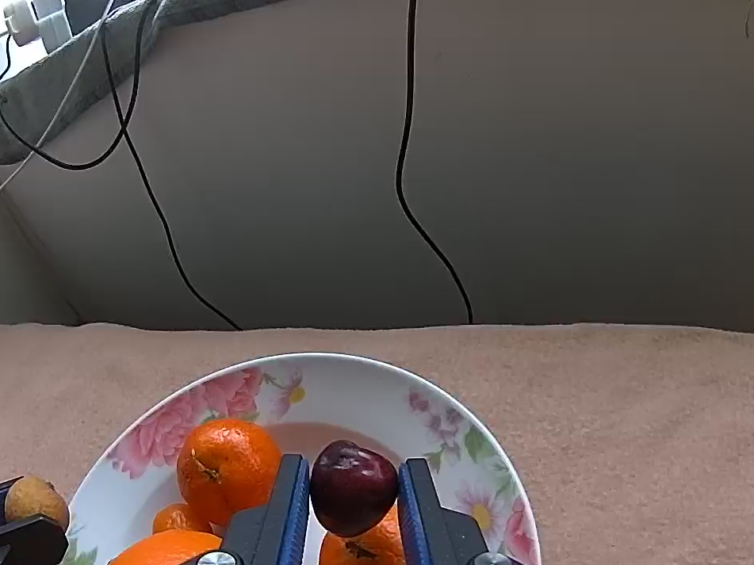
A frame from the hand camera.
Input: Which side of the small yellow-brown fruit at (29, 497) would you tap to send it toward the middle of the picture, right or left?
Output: left
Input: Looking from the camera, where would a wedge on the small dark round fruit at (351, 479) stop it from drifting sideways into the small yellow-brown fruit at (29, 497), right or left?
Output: left
